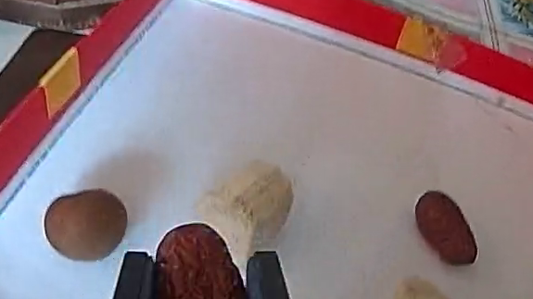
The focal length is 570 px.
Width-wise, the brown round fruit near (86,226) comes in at 2.6 centimeters.
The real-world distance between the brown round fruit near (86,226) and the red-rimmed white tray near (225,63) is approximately 12.3 centimeters.
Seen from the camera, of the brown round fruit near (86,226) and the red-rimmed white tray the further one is the red-rimmed white tray.
